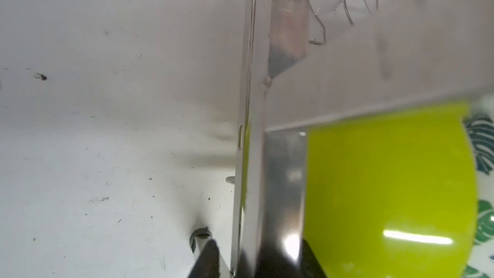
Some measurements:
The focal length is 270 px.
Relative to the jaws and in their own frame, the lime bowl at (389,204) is 4.7 centimeters to the right, 1.7 centimeters up and 0.4 centimeters forward.
